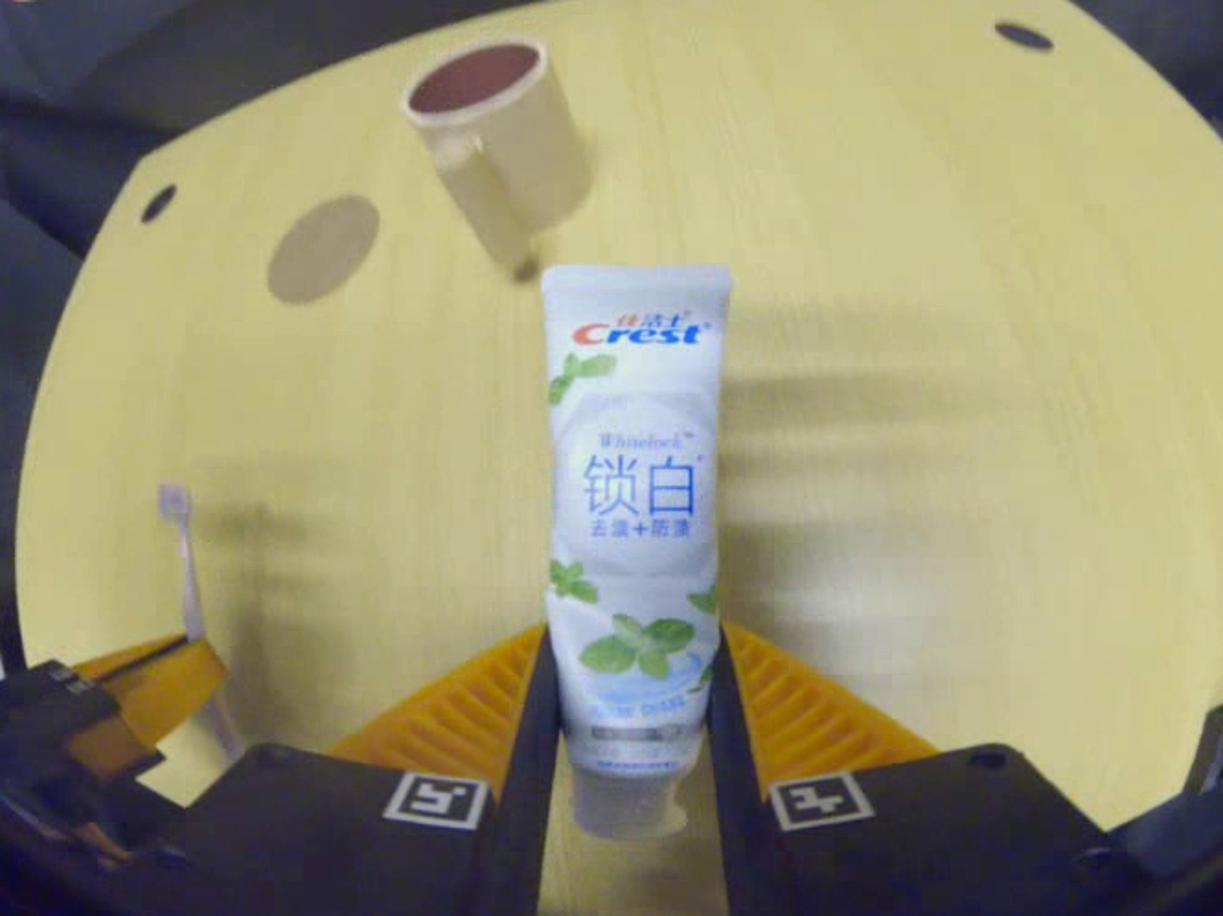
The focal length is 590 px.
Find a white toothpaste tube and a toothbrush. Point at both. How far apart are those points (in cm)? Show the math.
White toothpaste tube: pixel (631, 317), depth ≈ 12.0 cm
Toothbrush: pixel (230, 740), depth ≈ 20.3 cm
Offset across the image ≈ 31.9 cm
Depth offset = 20.3 − 12.0 = 8.3 cm
Distance = √(offset across the image² + depth offset²) = √(31.9² + 8.3²) = 33.0 cm
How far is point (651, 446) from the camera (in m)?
0.115
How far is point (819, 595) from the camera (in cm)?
20.3
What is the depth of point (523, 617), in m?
0.220
